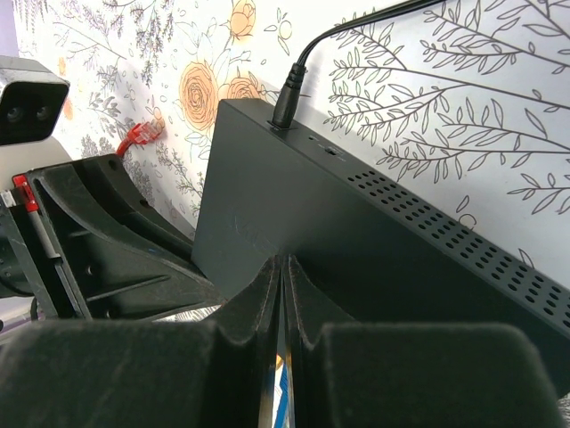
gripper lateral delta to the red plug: 10.1 cm left
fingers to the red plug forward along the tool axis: 13.0 cm
